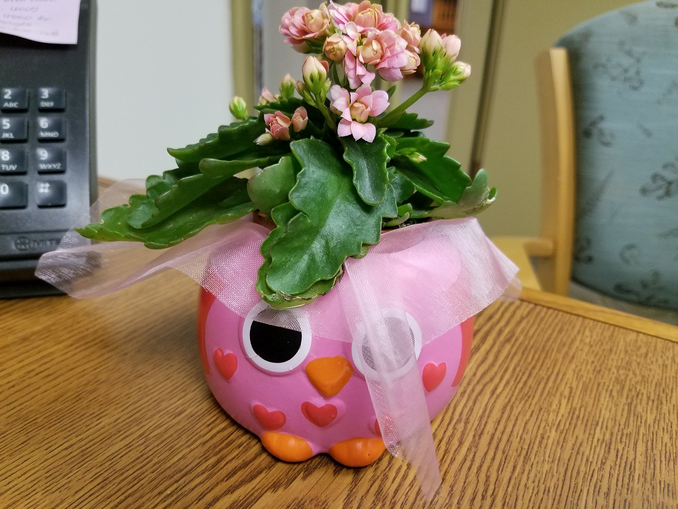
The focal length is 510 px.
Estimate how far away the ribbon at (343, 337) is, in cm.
19.3
